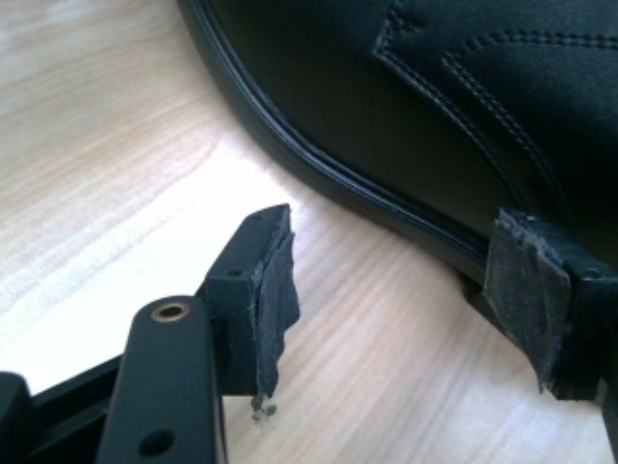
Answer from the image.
From the camera, how far is point x=78, y=345? Report lengths in cm. 12.6
is the camera less than 4.5 cm away from point x=279, y=215
Answer yes or no. No.
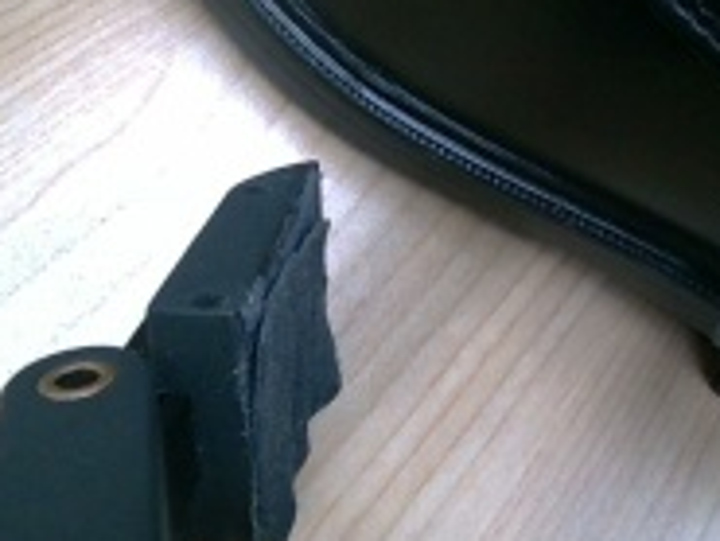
From the camera, how far is point x=142, y=161? Report lengths in cm. 13.7
is the camera less than 30 cm away from point x=336, y=286
Answer yes or no. Yes.
